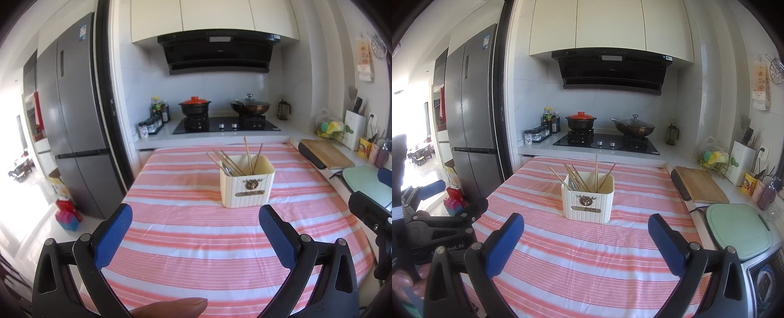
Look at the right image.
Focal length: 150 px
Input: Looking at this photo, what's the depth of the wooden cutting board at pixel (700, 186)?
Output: Around 536 mm
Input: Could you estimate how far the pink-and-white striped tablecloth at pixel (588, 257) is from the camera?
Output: Around 364 mm
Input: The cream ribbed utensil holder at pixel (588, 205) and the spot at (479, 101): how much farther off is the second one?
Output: Around 396 mm
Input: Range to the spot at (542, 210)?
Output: Around 527 mm
